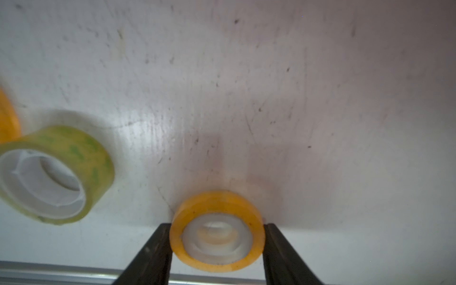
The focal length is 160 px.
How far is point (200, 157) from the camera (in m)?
0.089
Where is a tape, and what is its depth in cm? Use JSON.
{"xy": [217, 230], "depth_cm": 9.9}
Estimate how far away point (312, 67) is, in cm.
7.2
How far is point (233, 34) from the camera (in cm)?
6.7
